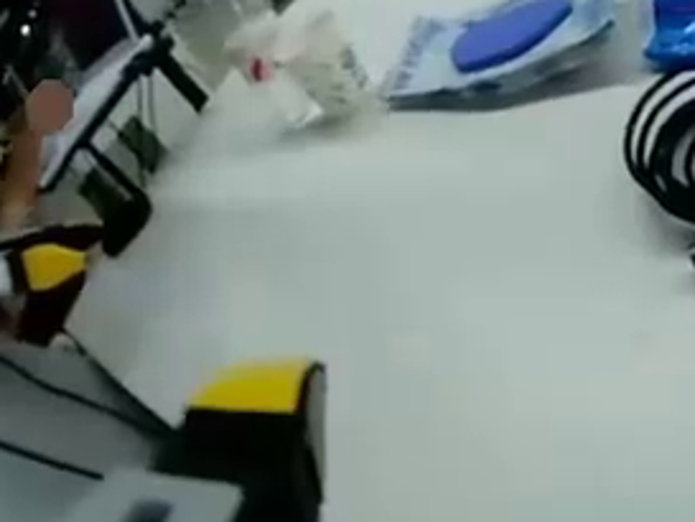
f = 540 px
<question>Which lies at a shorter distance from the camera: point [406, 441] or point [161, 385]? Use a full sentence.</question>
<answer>Comparing point [406, 441] and point [161, 385], the smaller distance from the camera belongs to point [406, 441].</answer>
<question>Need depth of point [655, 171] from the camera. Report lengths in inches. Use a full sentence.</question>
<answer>Point [655, 171] appears at a camera distance of 8.5 inches.</answer>
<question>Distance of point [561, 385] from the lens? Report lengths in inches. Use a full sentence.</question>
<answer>Measured from the camera, point [561, 385] is 8.3 inches away.</answer>
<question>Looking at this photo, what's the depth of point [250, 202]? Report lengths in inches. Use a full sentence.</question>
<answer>The camera depth at point [250, 202] is 19.8 inches.</answer>
